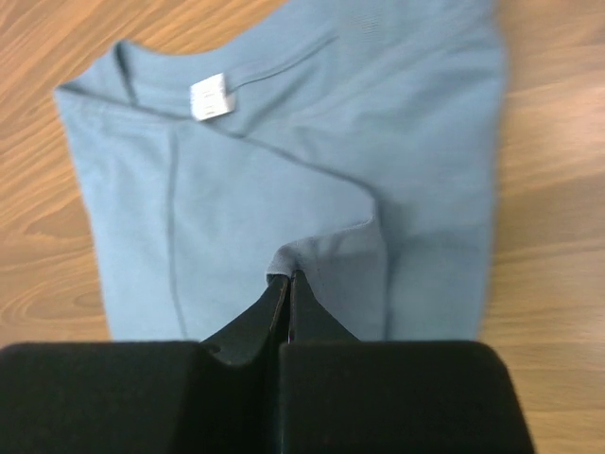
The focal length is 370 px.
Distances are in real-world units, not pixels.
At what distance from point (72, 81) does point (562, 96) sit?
0.309 m

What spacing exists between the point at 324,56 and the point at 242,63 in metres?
0.050

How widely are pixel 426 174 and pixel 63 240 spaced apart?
0.306 m

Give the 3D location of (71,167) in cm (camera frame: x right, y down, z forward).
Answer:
(-18.7, -4.9, 29.4)

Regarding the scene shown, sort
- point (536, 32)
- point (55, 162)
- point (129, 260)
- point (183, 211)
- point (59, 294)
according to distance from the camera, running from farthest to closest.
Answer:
point (59, 294), point (55, 162), point (129, 260), point (183, 211), point (536, 32)

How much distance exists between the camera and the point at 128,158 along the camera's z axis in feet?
0.845

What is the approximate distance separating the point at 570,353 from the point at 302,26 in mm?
190

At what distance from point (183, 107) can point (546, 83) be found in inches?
7.46

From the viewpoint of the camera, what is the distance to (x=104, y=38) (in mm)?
250

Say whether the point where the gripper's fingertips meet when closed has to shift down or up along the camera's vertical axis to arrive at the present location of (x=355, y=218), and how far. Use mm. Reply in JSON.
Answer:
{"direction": "up", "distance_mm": 24}

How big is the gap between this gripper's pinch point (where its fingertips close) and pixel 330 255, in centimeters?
2.6

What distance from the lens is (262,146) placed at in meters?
0.204

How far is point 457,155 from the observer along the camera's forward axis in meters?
0.157

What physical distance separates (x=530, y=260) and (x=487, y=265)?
0.67 inches

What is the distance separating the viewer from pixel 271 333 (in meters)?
0.086

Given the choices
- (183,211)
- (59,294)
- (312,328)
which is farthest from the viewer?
(59,294)

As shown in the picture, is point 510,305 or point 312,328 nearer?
point 312,328

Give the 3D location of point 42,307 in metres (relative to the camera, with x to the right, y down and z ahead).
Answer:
(-0.255, 0.076, 0.355)

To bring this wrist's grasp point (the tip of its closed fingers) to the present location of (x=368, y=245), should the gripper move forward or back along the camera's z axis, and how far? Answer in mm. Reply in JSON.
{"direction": "forward", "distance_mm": 19}

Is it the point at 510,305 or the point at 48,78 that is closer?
the point at 510,305

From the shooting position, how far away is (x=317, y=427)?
0.030m

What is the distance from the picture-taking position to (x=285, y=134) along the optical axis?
195 millimetres

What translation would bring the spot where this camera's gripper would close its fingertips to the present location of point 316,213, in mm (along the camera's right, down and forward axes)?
(12, -28, 40)

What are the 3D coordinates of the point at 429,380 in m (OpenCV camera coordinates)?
(0.011, 0.013, 0.032)

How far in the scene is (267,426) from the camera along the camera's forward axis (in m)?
0.064

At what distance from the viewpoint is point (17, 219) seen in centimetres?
34.9

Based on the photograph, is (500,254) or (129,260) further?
(129,260)
